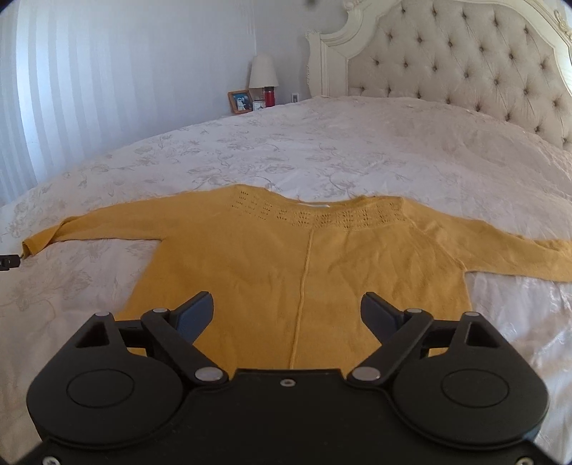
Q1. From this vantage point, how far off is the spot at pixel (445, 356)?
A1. Its depth is about 0.057 m.

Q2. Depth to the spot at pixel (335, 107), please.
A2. 1.030 m from the camera.

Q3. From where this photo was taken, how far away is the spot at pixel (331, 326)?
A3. Somewhere near 0.219 m.

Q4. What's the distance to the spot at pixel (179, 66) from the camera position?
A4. Its depth is about 1.274 m.

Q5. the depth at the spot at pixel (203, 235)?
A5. Depth: 0.353 m.

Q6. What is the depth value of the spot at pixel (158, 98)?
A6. Estimated at 1.273 m.

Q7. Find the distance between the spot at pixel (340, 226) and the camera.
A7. Looks like 0.362 m.

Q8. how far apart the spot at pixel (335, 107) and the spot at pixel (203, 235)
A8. Close to 0.924 m.

